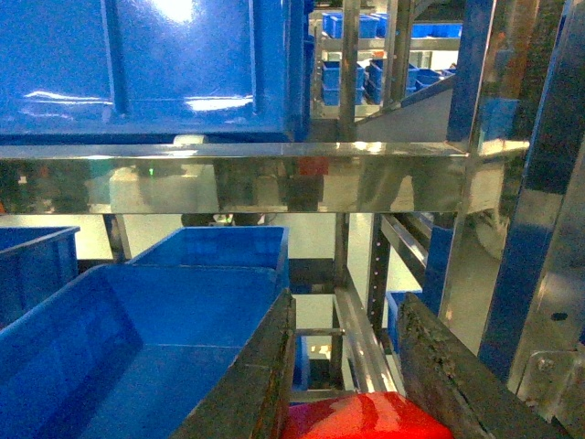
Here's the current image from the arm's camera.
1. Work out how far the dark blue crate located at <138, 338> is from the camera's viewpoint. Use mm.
The camera is 690mm from the dark blue crate located at <138, 338>.
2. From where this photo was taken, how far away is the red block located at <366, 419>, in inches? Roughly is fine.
It's about 3in away.
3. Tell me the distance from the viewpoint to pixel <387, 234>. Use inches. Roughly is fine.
Approximately 34in.
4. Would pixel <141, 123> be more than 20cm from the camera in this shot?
yep
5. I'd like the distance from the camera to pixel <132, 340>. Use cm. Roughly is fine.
Maybe 69cm.
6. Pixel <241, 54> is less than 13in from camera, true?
yep
